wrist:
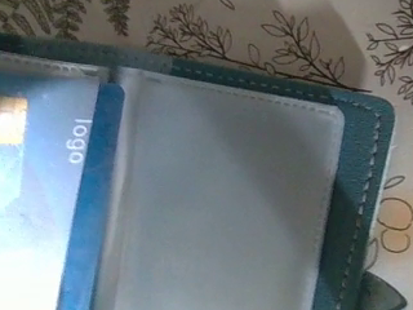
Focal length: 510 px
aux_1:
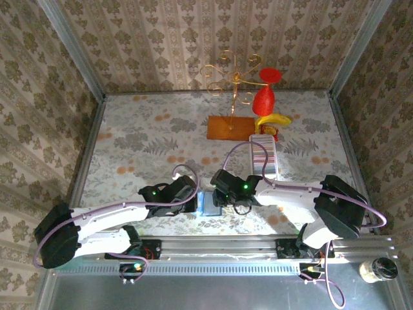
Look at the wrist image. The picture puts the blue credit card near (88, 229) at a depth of 13.5cm.
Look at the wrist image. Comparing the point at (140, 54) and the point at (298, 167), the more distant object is the point at (140, 54).
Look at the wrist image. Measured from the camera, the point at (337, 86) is 11.6cm away.
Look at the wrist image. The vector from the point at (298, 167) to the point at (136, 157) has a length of 4.3cm.
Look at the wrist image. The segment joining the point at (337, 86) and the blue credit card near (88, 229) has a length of 7.3cm.
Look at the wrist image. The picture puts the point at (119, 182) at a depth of 13.5cm.
